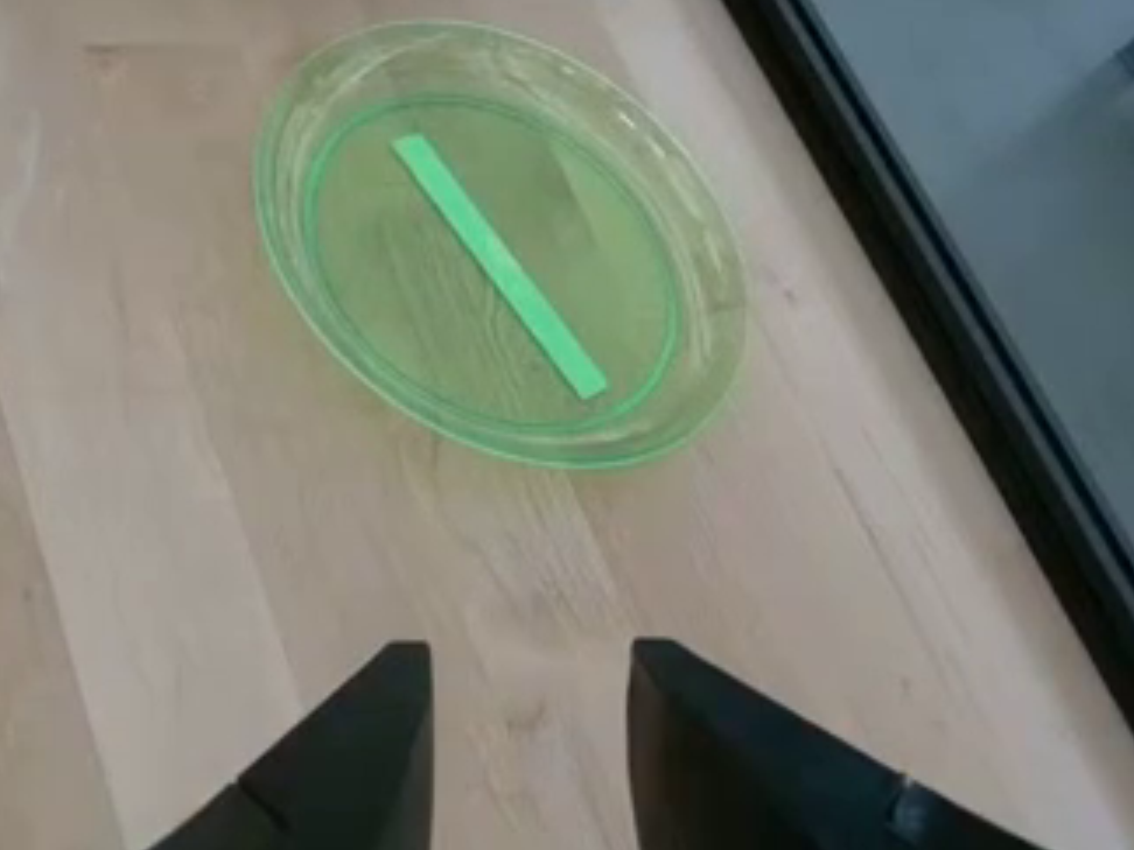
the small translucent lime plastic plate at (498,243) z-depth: 0.342 metres
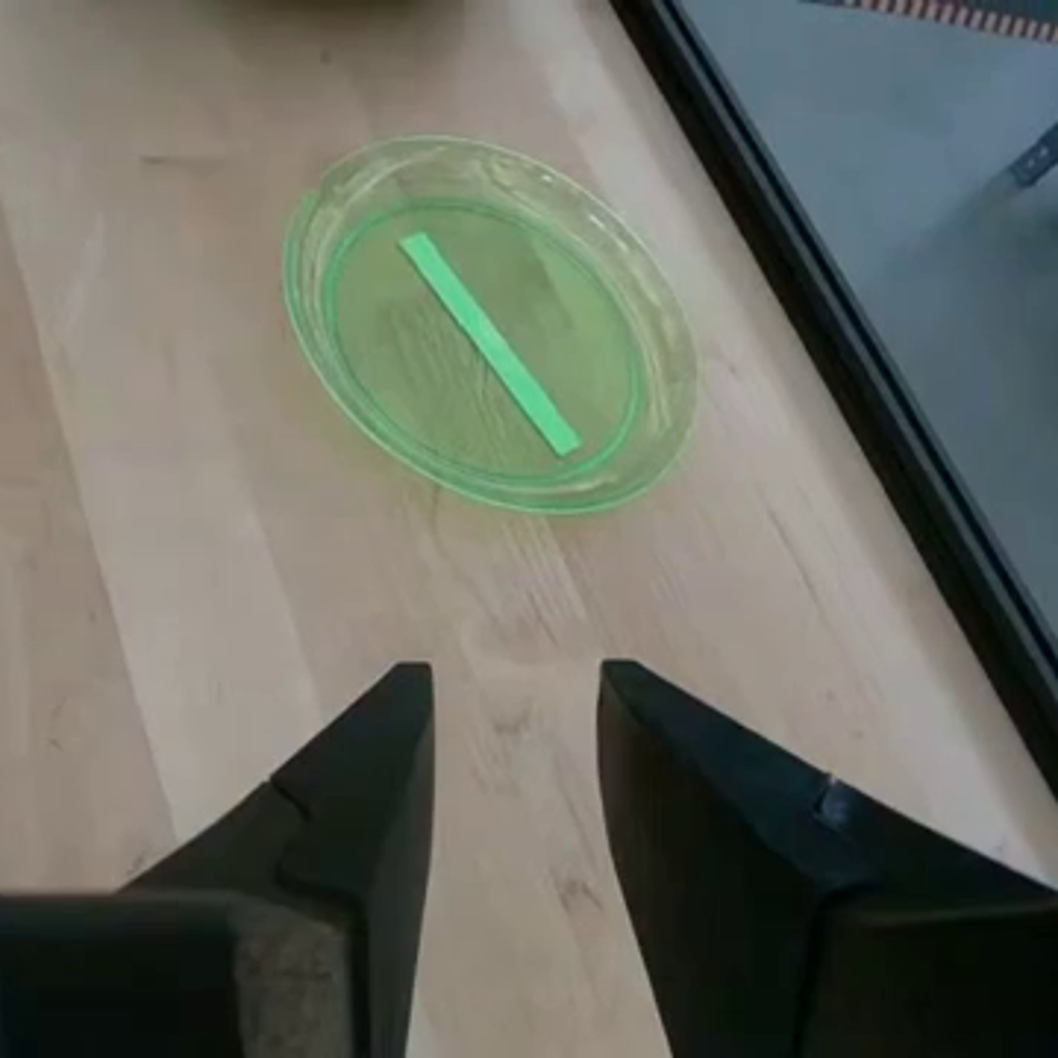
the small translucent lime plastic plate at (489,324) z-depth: 0.342 metres
